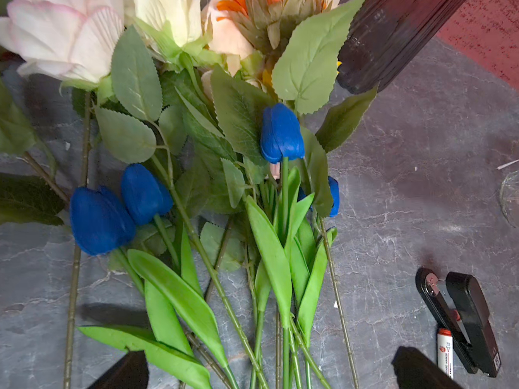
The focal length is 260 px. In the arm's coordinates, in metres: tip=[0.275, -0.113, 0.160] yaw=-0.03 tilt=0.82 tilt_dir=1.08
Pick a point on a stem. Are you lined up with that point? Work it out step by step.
Stem: at (67, 387)
Spot straight below the gripper: (203, 321)
Offset right in the image ~ -0.086 m
Offset up in the image ~ -0.040 m
Image right, in the arm's axes = (cos(yaw), sin(yaw)) = (cos(-0.03), sin(-0.03)) = (1.000, -0.030)
Image up, in the arm's axes = (-sin(yaw), cos(yaw)) = (0.030, 1.000)
Move = offset right * image right + offset up * image up = -0.086 * (1.000, -0.030) + (-0.040) * (0.030, 1.000) = (-0.087, -0.037) m
Target = tip + move = (0.275, -0.113) + (-0.087, -0.037) = (0.188, -0.150) m
Distance to move = sqrt((-0.087)**2 + (-0.037)**2) = 0.095 m
Lined up (within 0.02 m)? 0.095 >= 0.02, so no
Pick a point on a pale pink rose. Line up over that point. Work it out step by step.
Pale pink rose: at (62, 26)
Spot straight below the gripper: (203, 321)
Offset right in the image ~ -0.104 m
Offset up in the image ~ 0.165 m
Image right, in the arm's axes = (cos(yaw), sin(yaw)) = (cos(-0.03), sin(-0.03)) = (1.000, -0.030)
Image up, in the arm's axes = (-sin(yaw), cos(yaw)) = (0.030, 1.000)
Move = offset right * image right + offset up * image up = -0.104 * (1.000, -0.030) + 0.165 * (0.030, 1.000) = (-0.099, 0.168) m
Target = tip + move = (0.275, -0.113) + (-0.099, 0.168) = (0.176, 0.055) m
Distance to move = sqrt((-0.099)**2 + 0.168**2) = 0.195 m
Lined up before moving (within 0.02 m)? 0.195 >= 0.02, so no
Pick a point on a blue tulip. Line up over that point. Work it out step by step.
Blue tulip: at (103, 226)
Spot straight below the gripper: (203, 321)
Offset right in the image ~ -0.073 m
Offset up in the image ~ 0.060 m
Image right, in the arm's axes = (cos(yaw), sin(yaw)) = (cos(-0.03), sin(-0.03)) = (1.000, -0.030)
Image up, in the arm's axes = (-sin(yaw), cos(yaw)) = (0.030, 1.000)
Move = offset right * image right + offset up * image up = -0.073 * (1.000, -0.030) + 0.060 * (0.030, 1.000) = (-0.071, 0.062) m
Target = tip + move = (0.275, -0.113) + (-0.071, 0.062) = (0.204, -0.051) m
Distance to move = sqrt((-0.071)**2 + 0.062**2) = 0.094 m
Lined up before moving (within 0.02 m)? 0.094 >= 0.02, so no
